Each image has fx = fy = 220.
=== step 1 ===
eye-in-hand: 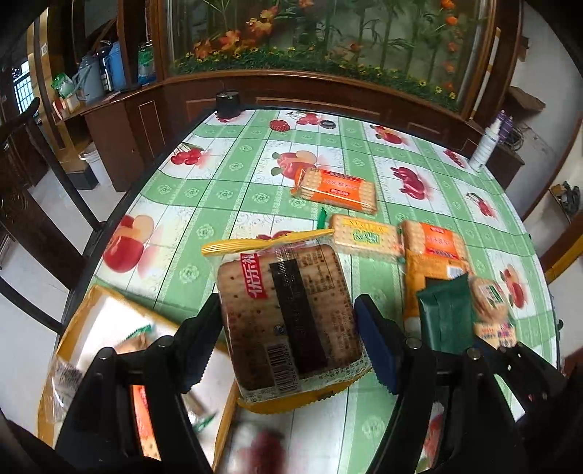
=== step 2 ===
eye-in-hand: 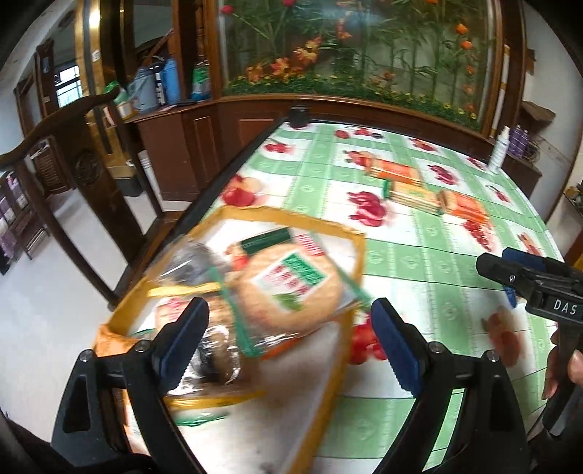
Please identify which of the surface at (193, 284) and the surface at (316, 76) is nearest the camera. the surface at (193, 284)
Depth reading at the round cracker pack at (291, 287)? around 150 mm
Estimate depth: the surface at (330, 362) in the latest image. around 167 mm
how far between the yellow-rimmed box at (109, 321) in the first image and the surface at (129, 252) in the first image around 90 mm
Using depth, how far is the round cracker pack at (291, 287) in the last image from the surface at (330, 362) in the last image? around 80 mm
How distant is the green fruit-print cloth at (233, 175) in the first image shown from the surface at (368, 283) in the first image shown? around 237 mm
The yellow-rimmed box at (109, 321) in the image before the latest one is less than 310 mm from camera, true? yes
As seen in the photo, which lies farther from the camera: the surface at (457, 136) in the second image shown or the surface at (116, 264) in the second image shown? the surface at (116, 264) in the second image shown
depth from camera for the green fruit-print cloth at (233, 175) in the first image around 317 mm
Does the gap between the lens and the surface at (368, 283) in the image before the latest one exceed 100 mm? yes
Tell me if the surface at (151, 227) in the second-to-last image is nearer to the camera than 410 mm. yes
